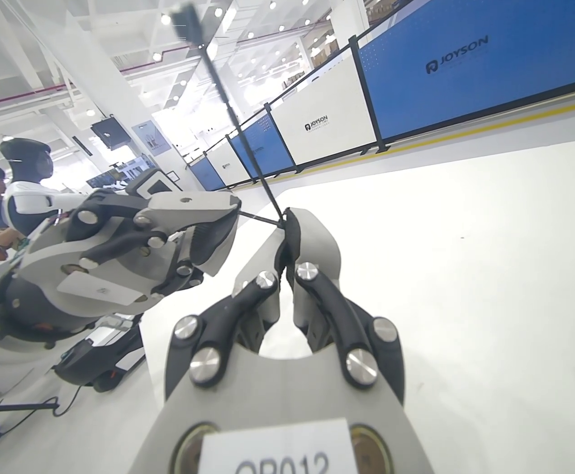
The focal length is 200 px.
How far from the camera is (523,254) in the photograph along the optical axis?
0.612ft

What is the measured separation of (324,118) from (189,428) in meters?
2.56

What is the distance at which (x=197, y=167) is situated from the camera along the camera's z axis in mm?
4379

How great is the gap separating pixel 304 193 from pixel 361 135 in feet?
6.26

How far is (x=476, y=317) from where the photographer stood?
173 millimetres

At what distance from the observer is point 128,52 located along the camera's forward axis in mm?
3578

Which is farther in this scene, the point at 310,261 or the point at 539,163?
the point at 539,163

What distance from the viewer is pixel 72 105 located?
362.5 centimetres

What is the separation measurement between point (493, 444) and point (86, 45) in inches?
188.07

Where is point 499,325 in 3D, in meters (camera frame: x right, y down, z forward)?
(0.177, 0.074, 0.161)

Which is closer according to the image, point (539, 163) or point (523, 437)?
point (523, 437)

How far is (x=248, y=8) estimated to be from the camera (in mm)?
3800

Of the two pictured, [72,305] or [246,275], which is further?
[72,305]

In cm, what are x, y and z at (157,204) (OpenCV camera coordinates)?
(-7.3, -1.9, 11.8)

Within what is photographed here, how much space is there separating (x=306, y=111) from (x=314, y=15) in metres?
4.50

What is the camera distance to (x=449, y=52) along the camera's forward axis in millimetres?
1167

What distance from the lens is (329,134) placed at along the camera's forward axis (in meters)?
2.26
